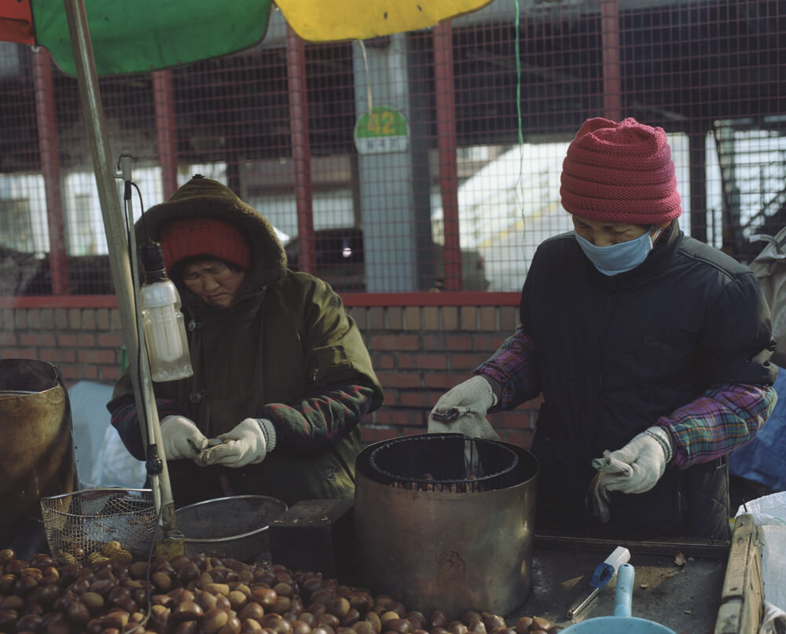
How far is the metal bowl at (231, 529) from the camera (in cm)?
210.7
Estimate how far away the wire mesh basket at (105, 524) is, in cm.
182.1
